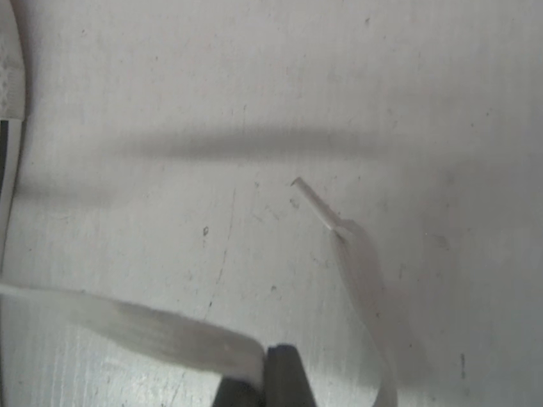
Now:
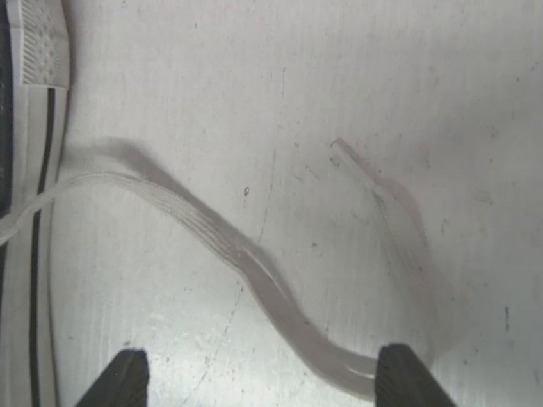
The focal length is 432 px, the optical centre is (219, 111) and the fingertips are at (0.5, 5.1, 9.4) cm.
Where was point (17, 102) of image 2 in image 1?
out of view
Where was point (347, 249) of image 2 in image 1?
[306, 293]
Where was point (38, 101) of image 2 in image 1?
out of view
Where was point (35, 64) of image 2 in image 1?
out of view
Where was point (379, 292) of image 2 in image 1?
[338, 337]
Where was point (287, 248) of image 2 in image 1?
[246, 291]
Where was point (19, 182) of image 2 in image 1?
out of view
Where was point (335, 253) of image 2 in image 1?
[294, 296]
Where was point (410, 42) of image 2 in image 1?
[369, 84]
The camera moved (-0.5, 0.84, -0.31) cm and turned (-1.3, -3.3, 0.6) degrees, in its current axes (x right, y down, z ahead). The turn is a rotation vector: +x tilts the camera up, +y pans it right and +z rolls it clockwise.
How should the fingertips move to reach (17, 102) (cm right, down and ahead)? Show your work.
Same point in image 1: out of view, so can't triangulate
Depth by eye ≈ 16.0 cm
Right of the camera = (x - centre x) × depth / focal length = (17 - 219) × 16.0 / 432 = -7.5 cm
Down from the camera = (y - centre y) × depth / focal length = (102 - 111) × 16.0 / 432 = -0.3 cm
Offset = (right, down, depth) - fingertips = (-7.5, -0.3, 16.0) - (0.5, 5.1, 9.4) = (-8.0, -5.4, 6.6) cm
Would the fingertips close on that exact spot? no
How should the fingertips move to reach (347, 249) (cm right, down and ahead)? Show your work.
Same point in image 1: (306, 293)
Lens distortion: small, but non-square pixels can throw off triangulation
Depth by eye ≈ 13.2 cm
Right of the camera ≈ 3.9 cm
Down from the camera ≈ 4.0 cm
Offset = (right, down, depth) - fingertips = (3.9, 4.0, 13.2) - (0.5, 5.1, 9.4) = (3.4, -1.1, 3.8) cm
Would the fingertips close on that exact spot? no
